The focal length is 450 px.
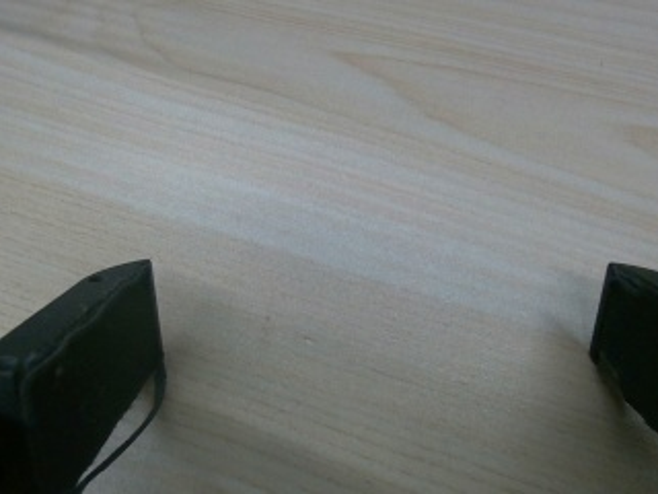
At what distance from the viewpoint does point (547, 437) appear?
0.297ft

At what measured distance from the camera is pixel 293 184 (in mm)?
119

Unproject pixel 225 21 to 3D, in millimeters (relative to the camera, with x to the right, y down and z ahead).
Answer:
(-35, -76, 150)

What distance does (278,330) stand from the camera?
0.333 feet

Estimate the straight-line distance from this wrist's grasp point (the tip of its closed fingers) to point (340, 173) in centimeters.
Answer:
2.8

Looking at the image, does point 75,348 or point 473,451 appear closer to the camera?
point 75,348

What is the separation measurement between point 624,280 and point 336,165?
0.073 meters

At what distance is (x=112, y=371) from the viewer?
6.9 cm

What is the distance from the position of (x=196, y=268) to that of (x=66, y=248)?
0.111ft

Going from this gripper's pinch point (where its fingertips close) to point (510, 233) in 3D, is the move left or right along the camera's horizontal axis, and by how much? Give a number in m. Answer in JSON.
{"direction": "right", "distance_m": 0.036}

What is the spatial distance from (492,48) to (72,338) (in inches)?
5.58

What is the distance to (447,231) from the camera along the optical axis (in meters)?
0.112

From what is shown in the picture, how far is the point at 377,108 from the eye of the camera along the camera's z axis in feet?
0.430

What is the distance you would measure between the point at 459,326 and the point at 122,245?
84 millimetres

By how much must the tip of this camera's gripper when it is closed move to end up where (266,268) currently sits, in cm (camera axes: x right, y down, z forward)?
(-2.5, -0.1, -0.4)

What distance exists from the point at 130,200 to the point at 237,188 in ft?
0.092

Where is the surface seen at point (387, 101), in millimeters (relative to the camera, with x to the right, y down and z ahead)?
(17, -43, 132)

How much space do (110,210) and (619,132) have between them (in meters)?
0.142

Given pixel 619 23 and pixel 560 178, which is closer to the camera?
pixel 560 178

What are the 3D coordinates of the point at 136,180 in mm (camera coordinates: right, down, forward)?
(-52, -18, 121)

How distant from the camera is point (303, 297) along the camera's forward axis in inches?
4.14

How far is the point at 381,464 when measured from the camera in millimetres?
89

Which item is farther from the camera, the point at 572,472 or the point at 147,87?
the point at 147,87

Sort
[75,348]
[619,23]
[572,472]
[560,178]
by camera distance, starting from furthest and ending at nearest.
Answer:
[619,23] → [560,178] → [572,472] → [75,348]

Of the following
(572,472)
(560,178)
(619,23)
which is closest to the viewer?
(572,472)

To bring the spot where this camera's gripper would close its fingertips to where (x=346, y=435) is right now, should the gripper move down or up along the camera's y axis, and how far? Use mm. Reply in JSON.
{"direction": "down", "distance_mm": 32}

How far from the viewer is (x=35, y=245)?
0.369ft
